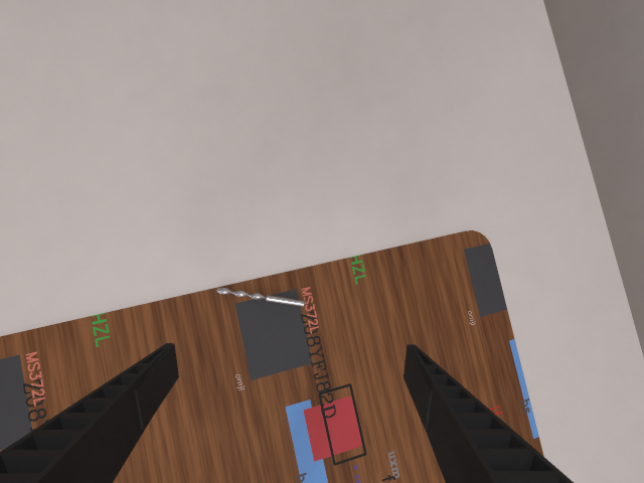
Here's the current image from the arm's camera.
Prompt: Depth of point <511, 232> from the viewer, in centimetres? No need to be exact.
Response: Maybe 20 centimetres.

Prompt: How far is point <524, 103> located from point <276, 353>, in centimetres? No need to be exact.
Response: That's roughly 26 centimetres.

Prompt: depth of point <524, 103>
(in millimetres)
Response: That's 208 millimetres.

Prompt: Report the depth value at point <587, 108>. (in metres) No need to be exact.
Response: Point <587, 108> sits about 0.31 metres away.

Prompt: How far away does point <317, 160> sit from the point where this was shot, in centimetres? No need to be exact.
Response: I'd estimate 18 centimetres.

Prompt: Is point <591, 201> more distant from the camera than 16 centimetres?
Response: Yes

